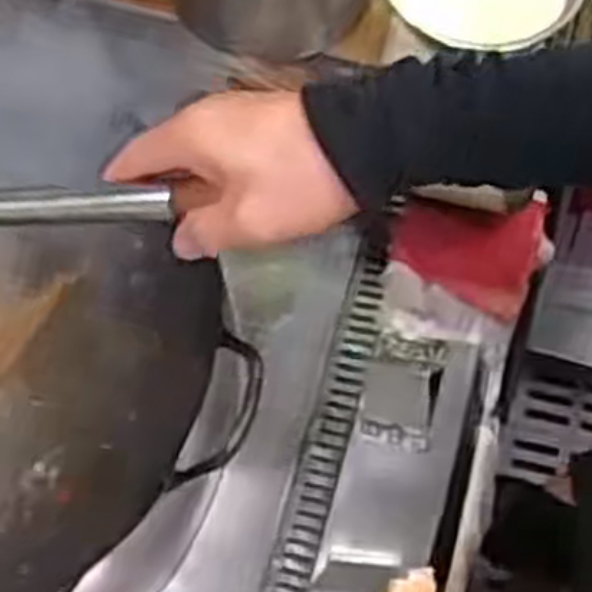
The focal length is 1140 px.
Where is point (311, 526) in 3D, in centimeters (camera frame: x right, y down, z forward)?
(1.2, 17.6, 87.8)

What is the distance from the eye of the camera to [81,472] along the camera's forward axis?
0.794 meters

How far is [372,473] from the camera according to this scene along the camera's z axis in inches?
32.65

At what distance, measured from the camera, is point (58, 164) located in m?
0.751

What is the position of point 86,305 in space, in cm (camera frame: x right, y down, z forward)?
(-15.3, 0.7, 86.1)

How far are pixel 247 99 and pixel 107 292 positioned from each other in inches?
13.39

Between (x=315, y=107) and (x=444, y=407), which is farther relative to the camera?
(x=444, y=407)

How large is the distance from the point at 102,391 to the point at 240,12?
375mm

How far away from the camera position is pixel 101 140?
0.748m

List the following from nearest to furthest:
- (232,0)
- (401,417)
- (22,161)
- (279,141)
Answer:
(279,141), (22,161), (401,417), (232,0)

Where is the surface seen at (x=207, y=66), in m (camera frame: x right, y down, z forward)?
(-0.078, -0.205, 1.032)

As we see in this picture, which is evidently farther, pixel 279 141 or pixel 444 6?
pixel 444 6

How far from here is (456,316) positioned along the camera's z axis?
2.866 ft

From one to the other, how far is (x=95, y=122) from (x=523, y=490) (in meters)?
1.006

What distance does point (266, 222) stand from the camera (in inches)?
21.85

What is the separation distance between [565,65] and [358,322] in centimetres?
42.2

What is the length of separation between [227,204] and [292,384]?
1.516 feet

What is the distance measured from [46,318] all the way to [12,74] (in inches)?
8.04

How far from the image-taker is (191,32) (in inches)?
40.13

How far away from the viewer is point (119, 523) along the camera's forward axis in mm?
756

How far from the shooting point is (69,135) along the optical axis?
2.443 ft

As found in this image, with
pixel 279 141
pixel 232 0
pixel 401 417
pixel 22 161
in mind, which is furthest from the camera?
pixel 232 0

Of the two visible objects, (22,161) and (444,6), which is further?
(444,6)
